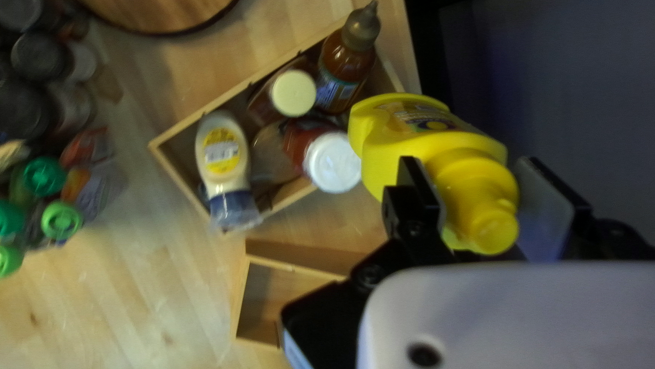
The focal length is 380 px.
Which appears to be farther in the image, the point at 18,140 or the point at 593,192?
the point at 593,192

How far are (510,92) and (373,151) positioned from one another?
529 millimetres

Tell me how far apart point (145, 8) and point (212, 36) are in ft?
0.258

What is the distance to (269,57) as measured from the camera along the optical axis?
49.1 cm

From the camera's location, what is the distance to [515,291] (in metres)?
0.075

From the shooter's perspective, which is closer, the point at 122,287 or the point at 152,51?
the point at 152,51

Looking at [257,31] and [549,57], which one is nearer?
[257,31]

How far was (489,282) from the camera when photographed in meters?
0.077

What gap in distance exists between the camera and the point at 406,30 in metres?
0.521

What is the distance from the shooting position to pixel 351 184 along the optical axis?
0.337 meters

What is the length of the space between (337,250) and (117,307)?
1.054 feet

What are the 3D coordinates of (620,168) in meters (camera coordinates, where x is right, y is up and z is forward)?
(0.371, 0.020, 0.489)

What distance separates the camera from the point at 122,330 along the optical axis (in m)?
0.537

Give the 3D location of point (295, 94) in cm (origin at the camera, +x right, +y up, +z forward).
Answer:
(-2.6, 7.2, 30.1)

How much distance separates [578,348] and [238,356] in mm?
604

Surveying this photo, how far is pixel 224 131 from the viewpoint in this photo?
44.9 cm

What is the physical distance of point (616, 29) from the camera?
431mm
